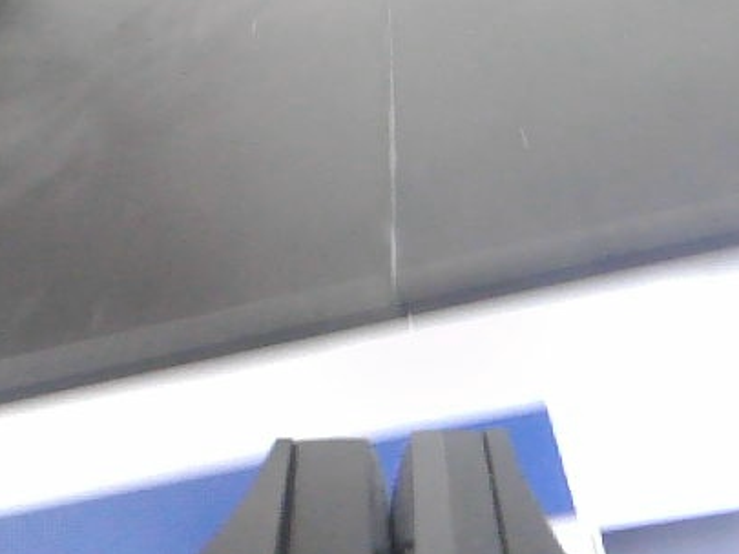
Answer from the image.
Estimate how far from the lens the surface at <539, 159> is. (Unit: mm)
It's 394mm away.
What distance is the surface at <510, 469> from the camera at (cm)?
10.8cm from the camera.
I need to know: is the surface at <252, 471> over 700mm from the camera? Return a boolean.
False
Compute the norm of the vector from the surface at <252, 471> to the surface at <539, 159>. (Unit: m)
They're about 0.203m apart.
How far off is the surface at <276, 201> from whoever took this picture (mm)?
The camera is 437mm from the surface at <276, 201>.
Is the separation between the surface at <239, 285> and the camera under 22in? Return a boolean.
True
